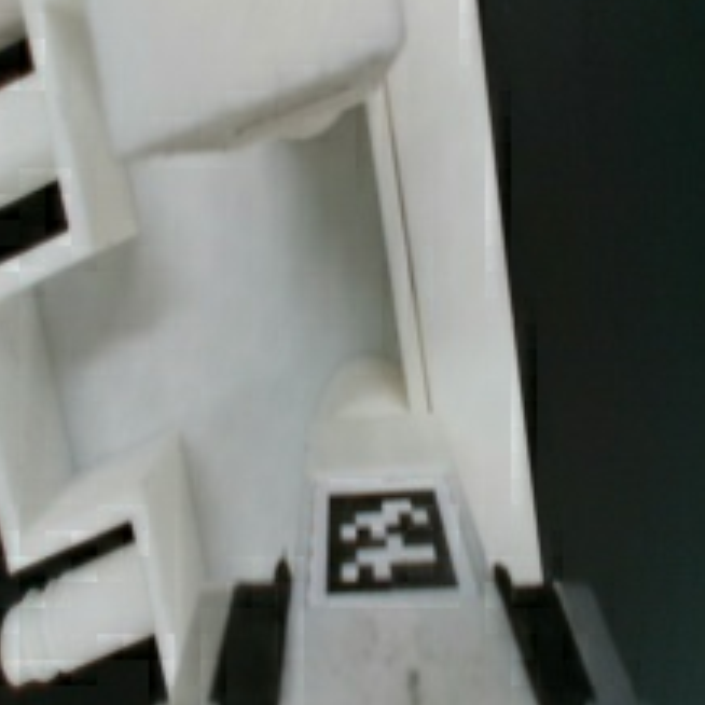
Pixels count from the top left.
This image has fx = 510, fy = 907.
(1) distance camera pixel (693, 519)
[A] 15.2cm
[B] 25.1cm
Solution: [A] 15.2cm
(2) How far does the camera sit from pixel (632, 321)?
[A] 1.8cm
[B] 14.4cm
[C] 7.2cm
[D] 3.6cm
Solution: [B] 14.4cm
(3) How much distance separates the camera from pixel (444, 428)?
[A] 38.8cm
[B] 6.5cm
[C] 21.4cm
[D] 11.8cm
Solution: [D] 11.8cm
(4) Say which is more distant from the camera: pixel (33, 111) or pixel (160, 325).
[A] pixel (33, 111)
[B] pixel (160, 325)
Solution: [B] pixel (160, 325)
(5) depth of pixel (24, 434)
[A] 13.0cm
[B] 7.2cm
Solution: [A] 13.0cm
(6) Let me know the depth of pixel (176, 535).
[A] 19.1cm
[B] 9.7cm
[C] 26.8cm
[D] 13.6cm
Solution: [D] 13.6cm
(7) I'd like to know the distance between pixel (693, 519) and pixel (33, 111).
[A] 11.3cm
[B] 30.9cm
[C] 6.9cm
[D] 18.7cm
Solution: [D] 18.7cm
